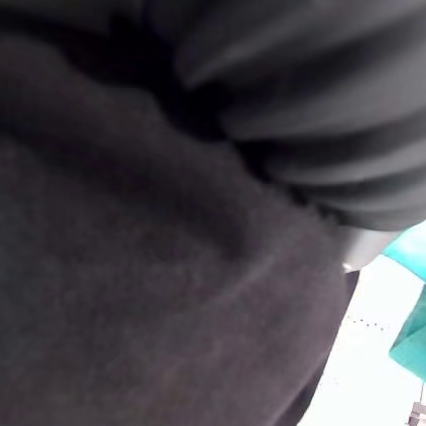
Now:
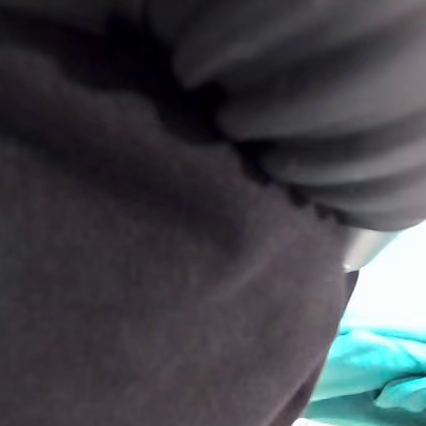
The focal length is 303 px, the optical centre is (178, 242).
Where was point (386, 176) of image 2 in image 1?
on the gripper
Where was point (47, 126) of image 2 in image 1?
on the gripper
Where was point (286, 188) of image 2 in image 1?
on the gripper
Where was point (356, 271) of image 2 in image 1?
on the gripper
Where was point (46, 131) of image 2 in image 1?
on the gripper
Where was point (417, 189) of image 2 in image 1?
on the gripper
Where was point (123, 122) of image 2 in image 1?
moved
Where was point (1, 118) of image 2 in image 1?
on the gripper
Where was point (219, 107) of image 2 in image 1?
on the gripper
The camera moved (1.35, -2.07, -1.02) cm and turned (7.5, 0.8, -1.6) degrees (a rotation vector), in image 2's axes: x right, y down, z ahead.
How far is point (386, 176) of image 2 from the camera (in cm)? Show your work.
In image 1: it moves with the camera, so can't triangulate
Estimated depth ≈ 6.5 cm
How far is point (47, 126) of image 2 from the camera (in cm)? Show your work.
In image 1: it moves with the camera, so can't triangulate
Estimated depth ≈ 6.2 cm
